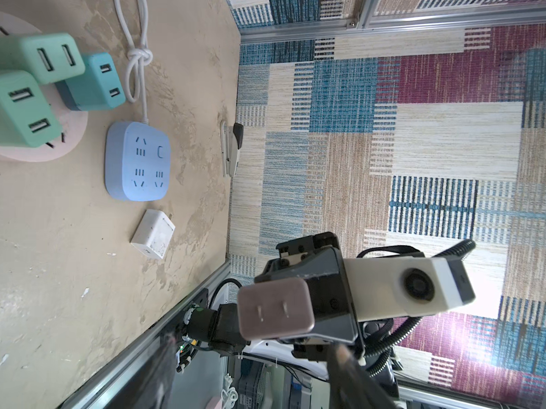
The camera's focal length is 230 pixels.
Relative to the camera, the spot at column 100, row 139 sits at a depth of 0.26m.
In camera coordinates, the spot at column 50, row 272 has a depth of 0.22m.
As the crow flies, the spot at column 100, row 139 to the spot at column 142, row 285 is 0.22m.
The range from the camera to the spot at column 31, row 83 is 0.13m.
